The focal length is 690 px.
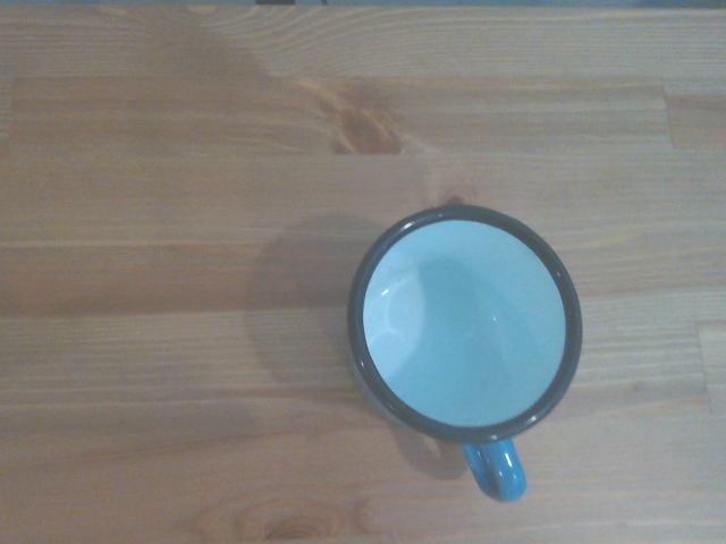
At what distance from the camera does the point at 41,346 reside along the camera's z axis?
1.068ft

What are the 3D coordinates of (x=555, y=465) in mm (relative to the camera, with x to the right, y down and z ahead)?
(92, 93, 333)

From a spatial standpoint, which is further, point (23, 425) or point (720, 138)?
point (720, 138)

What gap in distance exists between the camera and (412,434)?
33.1 centimetres

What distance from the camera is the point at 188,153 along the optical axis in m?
0.356

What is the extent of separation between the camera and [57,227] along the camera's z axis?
340mm

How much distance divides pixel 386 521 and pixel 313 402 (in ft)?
0.210

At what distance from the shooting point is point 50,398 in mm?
320

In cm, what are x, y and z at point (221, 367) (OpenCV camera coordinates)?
(-6.8, 4.6, 33.1)

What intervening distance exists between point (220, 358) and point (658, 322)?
223 millimetres

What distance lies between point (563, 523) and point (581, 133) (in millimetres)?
206

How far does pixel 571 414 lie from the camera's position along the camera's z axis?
0.341 meters

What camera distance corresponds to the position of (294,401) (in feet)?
1.082

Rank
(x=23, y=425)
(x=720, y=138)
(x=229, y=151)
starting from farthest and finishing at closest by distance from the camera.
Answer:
(x=720, y=138), (x=229, y=151), (x=23, y=425)

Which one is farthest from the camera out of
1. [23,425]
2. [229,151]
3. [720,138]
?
[720,138]

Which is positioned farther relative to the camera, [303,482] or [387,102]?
[387,102]

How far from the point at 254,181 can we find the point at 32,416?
15.3 centimetres

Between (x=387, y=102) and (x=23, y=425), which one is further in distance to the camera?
(x=387, y=102)

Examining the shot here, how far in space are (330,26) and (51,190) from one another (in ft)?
0.563

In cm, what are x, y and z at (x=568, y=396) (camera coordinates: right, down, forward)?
(10.2, 6.2, 34.3)

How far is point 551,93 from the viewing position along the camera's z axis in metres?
0.388

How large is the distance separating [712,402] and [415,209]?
179 mm

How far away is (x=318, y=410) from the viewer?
33.0cm
